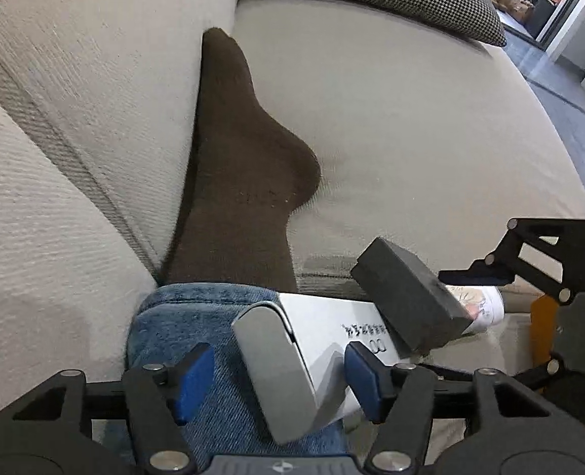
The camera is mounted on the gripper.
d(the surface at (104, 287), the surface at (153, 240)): 69 millimetres
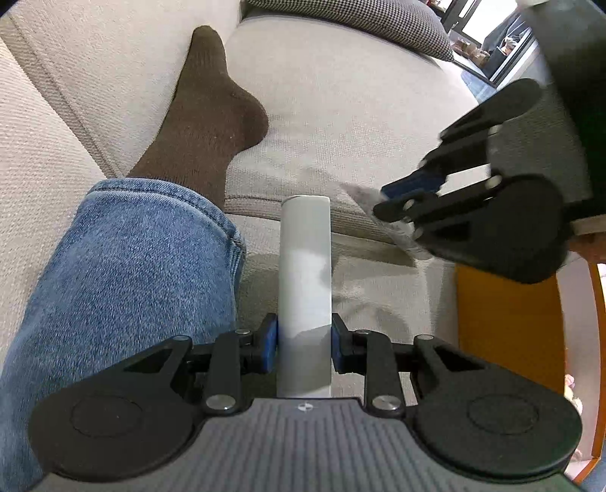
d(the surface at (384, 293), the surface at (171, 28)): 380 millimetres
